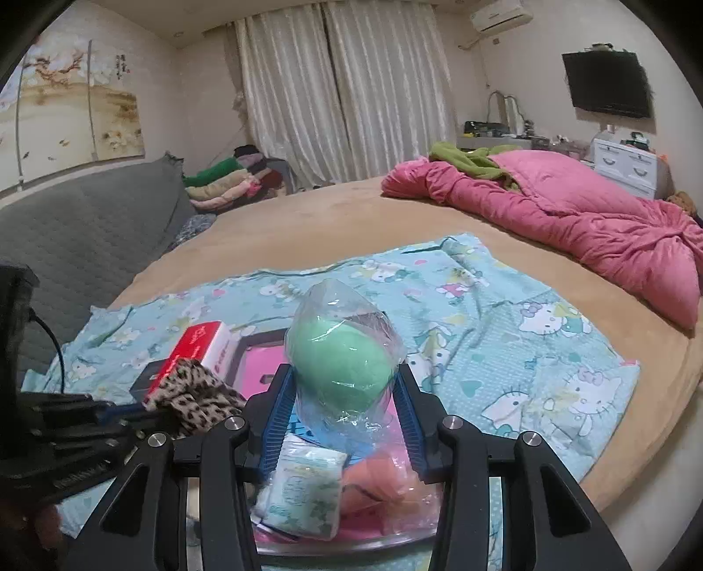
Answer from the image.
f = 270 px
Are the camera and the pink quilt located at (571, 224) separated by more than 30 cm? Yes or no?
Yes.
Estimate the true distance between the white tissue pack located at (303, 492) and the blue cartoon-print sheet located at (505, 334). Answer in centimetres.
31.8 cm.
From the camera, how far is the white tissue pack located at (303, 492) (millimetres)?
163 mm.
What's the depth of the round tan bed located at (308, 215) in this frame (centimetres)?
109.5 cm.
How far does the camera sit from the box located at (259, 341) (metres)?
0.394 m.
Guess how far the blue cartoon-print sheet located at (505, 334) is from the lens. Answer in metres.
0.329 m.
